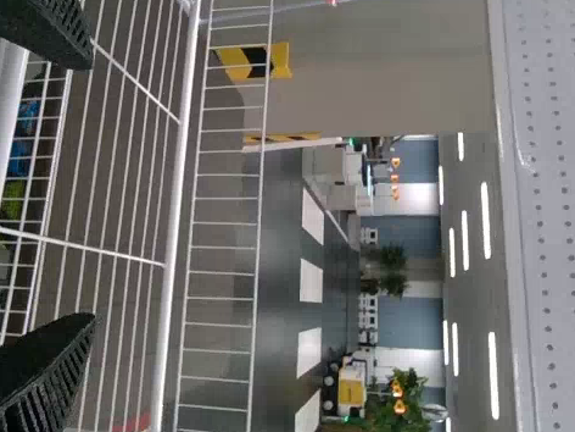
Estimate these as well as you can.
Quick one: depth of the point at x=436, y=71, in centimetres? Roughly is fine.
around 167 cm
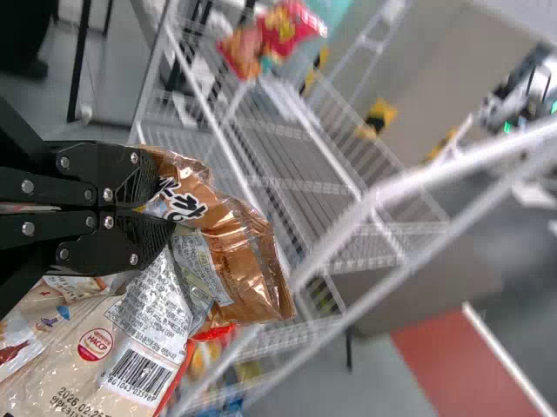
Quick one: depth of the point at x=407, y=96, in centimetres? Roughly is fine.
around 177 cm
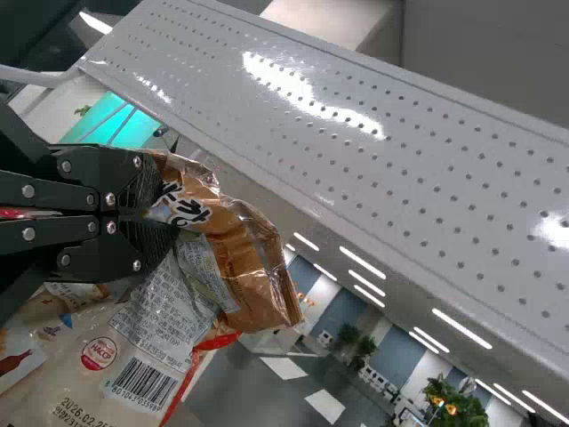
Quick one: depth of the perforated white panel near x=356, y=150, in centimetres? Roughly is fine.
around 34 cm
